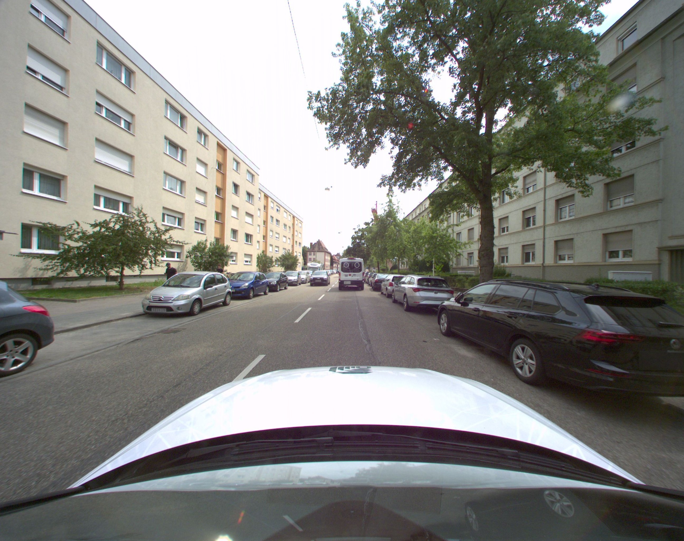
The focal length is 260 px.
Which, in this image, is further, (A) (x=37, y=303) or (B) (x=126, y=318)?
(B) (x=126, y=318)

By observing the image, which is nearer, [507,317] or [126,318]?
[507,317]

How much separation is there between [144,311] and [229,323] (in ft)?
10.6

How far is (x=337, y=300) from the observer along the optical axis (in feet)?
43.5

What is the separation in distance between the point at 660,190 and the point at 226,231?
110 ft

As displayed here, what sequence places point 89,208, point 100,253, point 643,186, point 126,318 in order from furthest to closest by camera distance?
point 89,208 → point 643,186 → point 100,253 → point 126,318

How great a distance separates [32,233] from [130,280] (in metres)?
5.57

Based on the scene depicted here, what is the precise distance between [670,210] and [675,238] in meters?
1.35

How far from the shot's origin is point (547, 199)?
1993cm

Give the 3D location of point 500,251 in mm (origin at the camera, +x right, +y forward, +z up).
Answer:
(15729, 26203, 1797)

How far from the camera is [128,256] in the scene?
13042 mm

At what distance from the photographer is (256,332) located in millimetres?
6449

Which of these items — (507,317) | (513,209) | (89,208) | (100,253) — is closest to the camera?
(507,317)

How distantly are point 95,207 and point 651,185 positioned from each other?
3051cm

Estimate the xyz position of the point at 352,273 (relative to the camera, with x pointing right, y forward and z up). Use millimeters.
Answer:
(467, 19065, -321)

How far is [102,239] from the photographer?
1270 centimetres

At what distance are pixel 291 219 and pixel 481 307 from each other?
6193 cm

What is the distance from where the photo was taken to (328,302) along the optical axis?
12.5 meters

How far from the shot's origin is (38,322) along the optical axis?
13.8 feet

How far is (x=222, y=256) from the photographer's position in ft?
74.1

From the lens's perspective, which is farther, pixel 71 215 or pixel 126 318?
pixel 71 215

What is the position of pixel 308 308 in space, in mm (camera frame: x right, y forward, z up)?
(-1565, 10373, -1594)

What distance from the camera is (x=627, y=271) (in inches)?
497
